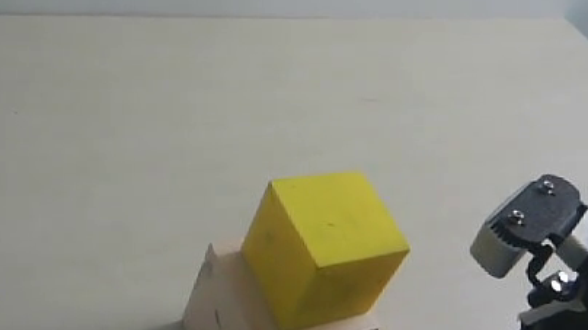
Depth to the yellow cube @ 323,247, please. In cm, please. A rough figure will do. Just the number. 35
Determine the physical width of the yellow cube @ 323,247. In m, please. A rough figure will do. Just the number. 0.08
